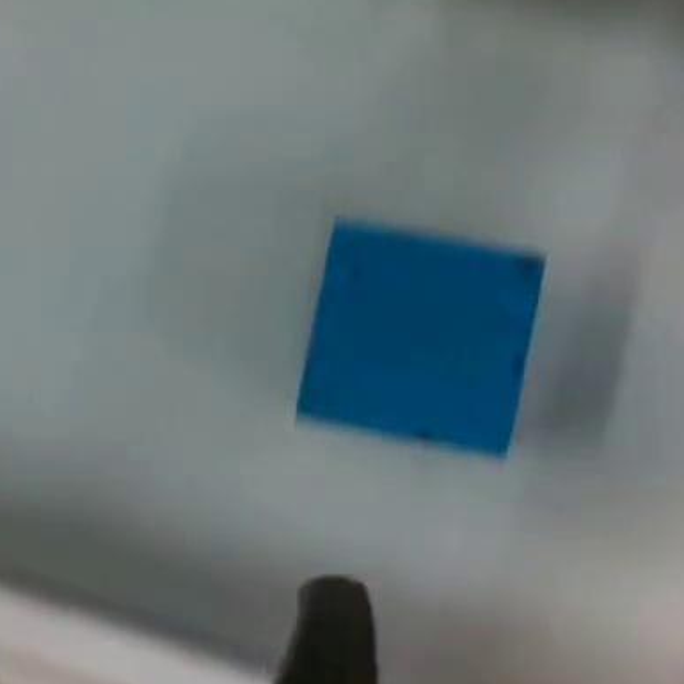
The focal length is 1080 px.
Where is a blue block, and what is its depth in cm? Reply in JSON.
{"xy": [423, 318], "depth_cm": 25.7}
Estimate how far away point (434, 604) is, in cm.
30.3
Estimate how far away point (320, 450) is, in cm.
31.3
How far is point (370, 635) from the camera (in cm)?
9.9
